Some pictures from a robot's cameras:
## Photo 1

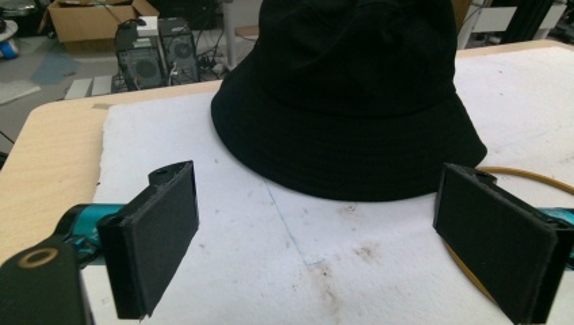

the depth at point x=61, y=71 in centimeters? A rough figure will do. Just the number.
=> 177
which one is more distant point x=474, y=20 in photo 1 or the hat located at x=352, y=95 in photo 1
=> point x=474, y=20 in photo 1
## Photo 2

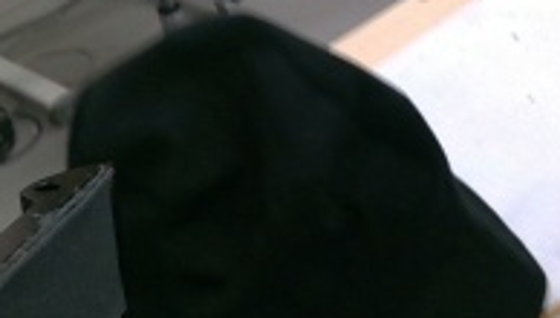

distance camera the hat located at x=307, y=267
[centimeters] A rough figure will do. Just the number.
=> 26
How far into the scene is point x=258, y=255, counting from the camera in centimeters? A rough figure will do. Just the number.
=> 25
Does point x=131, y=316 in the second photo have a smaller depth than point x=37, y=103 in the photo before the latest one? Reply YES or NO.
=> YES
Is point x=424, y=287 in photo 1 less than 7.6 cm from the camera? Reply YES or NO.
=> NO
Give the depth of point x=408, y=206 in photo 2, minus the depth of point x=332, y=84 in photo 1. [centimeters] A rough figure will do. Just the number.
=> 4
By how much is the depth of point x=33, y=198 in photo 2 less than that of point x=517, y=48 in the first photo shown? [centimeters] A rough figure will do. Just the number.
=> 52
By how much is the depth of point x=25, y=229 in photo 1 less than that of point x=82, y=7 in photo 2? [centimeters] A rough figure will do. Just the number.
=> 178
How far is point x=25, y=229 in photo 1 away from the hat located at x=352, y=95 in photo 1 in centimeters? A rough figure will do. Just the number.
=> 27
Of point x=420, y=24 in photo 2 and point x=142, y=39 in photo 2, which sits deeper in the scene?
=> point x=142, y=39 in photo 2
